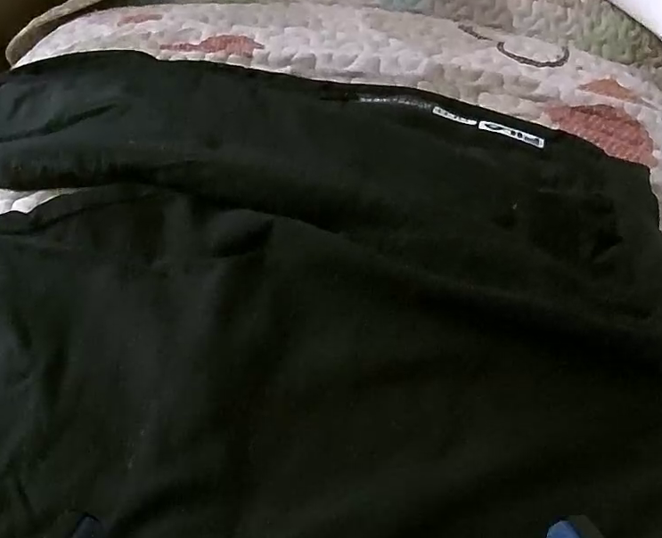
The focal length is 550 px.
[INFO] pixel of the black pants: 262,369
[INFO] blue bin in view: No
